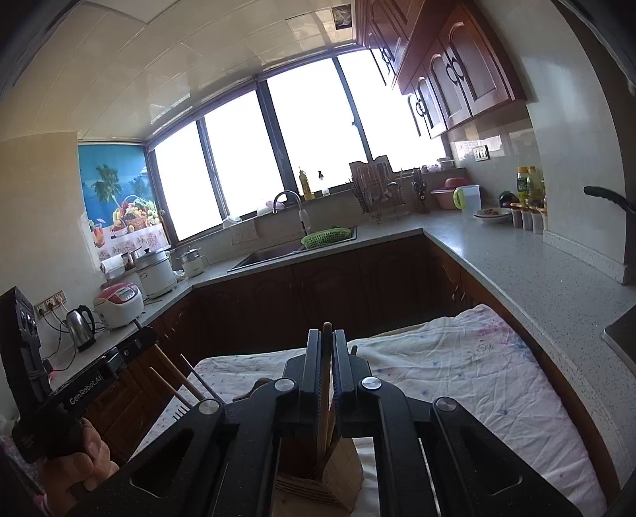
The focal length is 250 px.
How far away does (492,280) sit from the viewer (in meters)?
0.481

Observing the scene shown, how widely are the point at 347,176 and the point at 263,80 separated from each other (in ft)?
3.781

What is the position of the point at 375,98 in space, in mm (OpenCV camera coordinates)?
(415, -1372, 1542)

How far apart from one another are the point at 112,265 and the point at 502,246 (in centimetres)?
219.8

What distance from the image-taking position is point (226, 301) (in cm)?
143.2

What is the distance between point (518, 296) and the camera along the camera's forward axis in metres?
0.387

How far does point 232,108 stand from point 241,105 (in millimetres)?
89

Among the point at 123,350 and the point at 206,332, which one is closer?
the point at 123,350

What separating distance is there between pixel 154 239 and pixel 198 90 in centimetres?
141.7

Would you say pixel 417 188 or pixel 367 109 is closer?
pixel 417 188

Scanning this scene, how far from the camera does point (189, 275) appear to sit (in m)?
1.669

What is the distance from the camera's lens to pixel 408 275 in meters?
1.225

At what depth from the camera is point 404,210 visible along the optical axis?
58.58 inches

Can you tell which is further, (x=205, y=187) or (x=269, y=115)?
(x=205, y=187)

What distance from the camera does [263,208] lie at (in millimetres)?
1833

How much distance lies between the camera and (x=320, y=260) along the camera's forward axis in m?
1.269

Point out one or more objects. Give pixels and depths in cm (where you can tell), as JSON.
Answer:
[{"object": "kettle", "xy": [81, 325]}, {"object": "rice cooker", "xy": [119, 304], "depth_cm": 91.5}]

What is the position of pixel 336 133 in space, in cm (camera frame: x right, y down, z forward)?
(10.7, -109.1, 168.8)
